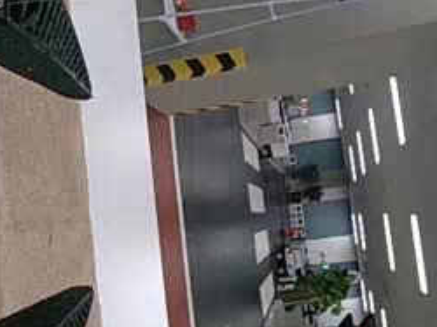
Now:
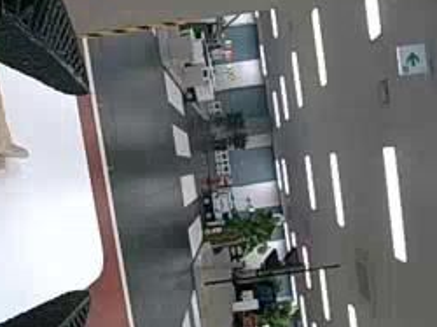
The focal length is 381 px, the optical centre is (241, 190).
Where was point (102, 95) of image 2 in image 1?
[182, 158]
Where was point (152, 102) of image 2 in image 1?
[230, 164]
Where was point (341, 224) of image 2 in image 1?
[425, 292]
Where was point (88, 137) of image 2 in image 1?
[169, 205]
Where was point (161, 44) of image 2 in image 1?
[240, 109]
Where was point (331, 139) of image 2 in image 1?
[412, 199]
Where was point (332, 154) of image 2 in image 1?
[413, 216]
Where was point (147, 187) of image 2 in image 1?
[221, 248]
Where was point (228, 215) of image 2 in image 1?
[301, 272]
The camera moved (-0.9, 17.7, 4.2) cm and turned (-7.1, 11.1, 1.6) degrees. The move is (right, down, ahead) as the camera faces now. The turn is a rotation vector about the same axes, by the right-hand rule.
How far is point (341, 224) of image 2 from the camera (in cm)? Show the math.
In image 1: (425, 292)
Lens distortion: small
Corrected for the turn = (425, 292) rotated by (7.1, -11.1, -1.6) degrees = (340, 234)
Parallax in y = 234 - 224 = 10 px
Pixels from centre = 234 - 190 = 44 px
Depth = (focal length · move down - pixels from centre · move ahead) / parallax = (381 · 17.7 - 44 · 4.2) / 10 = (6743.7 - 184.8) / 10 = 6558.9 / 10 = 655.9 cm
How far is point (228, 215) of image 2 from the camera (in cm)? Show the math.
In image 1: (301, 272)
Lens distortion: small
Corrected for the turn = (301, 272) rotated by (7.1, -11.1, -1.6) degrees = (228, 222)
Parallax in y = 222 - 215 = 7 px, too small to triangulate
Depth by eye ≈ 988.1 cm
